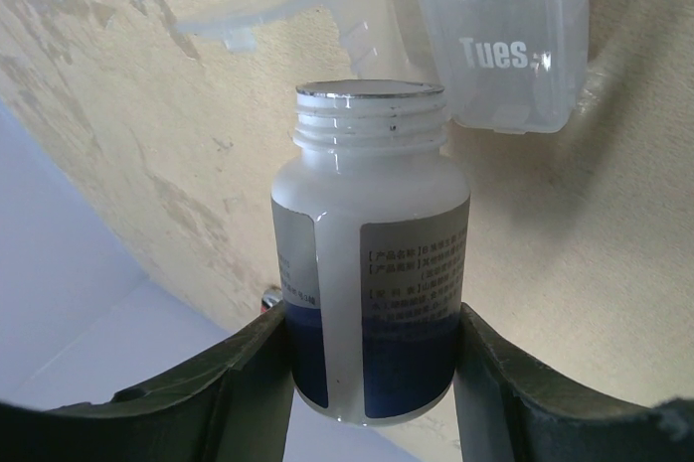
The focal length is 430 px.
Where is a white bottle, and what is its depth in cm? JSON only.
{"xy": [369, 242], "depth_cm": 9.1}
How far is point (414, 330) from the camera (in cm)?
10.4
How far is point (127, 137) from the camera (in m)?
0.303
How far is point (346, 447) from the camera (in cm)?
59.6
